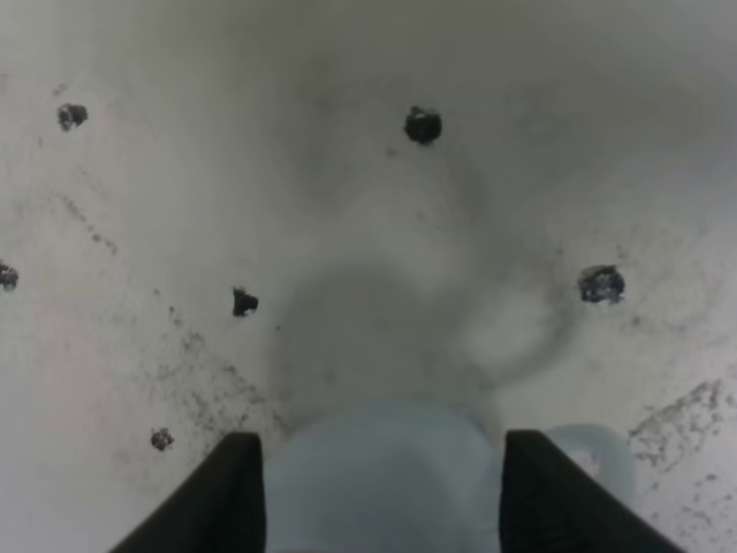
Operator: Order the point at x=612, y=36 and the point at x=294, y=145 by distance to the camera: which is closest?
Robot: the point at x=612, y=36
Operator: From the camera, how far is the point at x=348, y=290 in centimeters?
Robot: 20.0 cm
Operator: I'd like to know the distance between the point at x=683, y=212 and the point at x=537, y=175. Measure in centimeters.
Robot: 3.5 cm
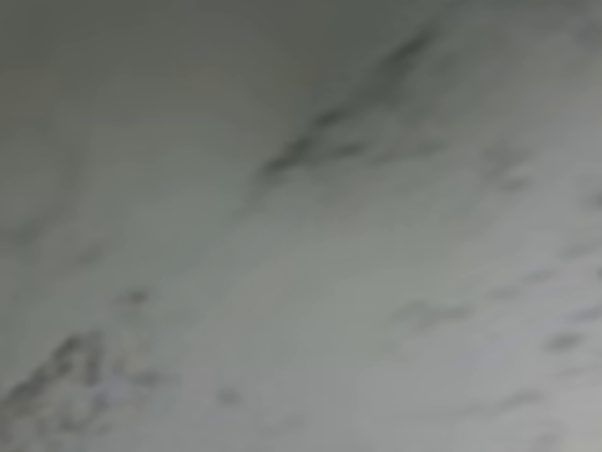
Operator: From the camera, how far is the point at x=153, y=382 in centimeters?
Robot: 18.7 cm
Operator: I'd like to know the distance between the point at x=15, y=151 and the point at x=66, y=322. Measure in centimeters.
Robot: 2.4 cm
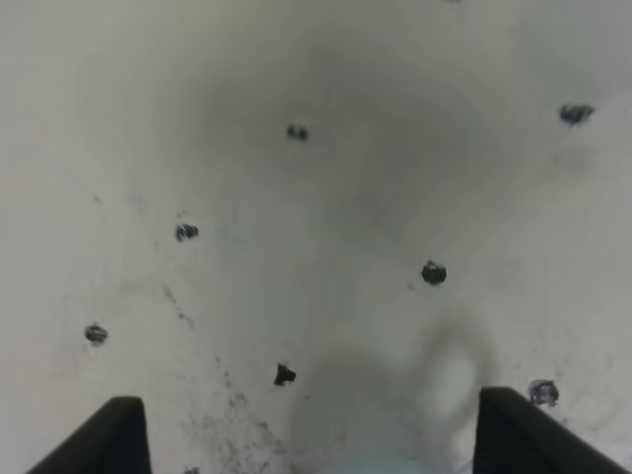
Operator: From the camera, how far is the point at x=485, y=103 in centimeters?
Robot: 25.6 cm
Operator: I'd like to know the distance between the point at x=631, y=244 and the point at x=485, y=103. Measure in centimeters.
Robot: 7.6 cm
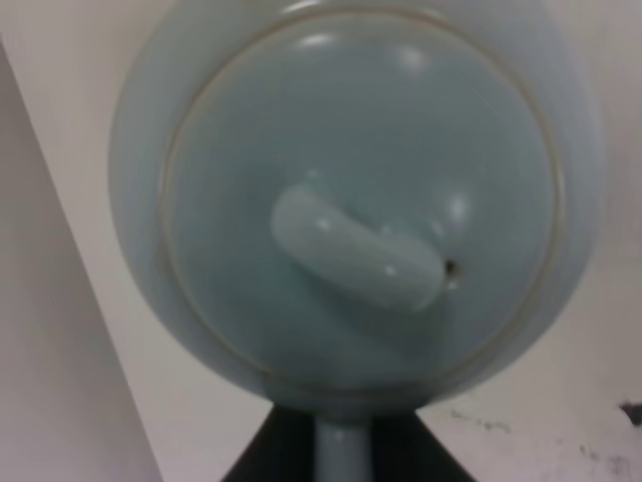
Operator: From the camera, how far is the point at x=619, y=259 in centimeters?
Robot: 17.6 cm
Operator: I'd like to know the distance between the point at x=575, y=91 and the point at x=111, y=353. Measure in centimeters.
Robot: 31.3 cm
